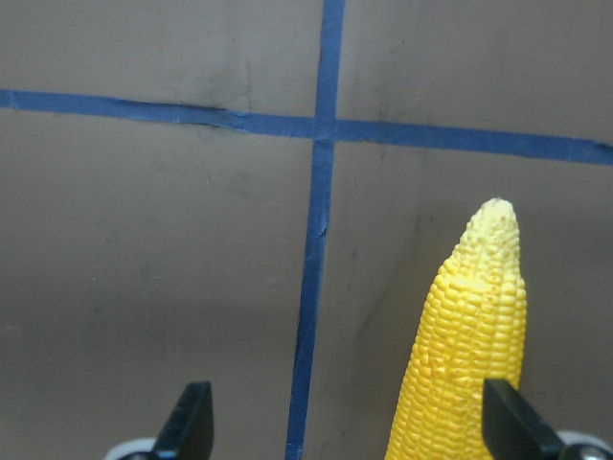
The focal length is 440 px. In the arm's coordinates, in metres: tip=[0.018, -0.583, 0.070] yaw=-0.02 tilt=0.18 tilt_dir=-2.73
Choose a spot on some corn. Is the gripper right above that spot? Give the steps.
Corn: pixel (469, 340)
Spot straight below the gripper: (355, 318)
Gap right in the image ≈ 0.049 m
Gap up in the image ≈ 0.009 m (measured in the arm's xy plane; from this camera angle, the point appears below the landing spot)
Image right, in the arm's axes = (cos(yaw), sin(yaw)) = (cos(-0.02), sin(-0.02)) = (1.000, -0.020)
Image up, in the arm's axes = (-sin(yaw), cos(yaw)) = (0.020, 1.000)
Move = gap right * image right + gap up * image up = 0.049 * (1.000, -0.020) + 0.009 * (0.020, 1.000) = (0.049, 0.008) m
Target = tip + move = (0.018, -0.583) + (0.049, 0.008) = (0.067, -0.575) m
Length of the move = sqrt(0.049^2 + 0.008^2) = 0.050 m
Lined up (within 0.02 m)? 0.050 >= 0.02, so no
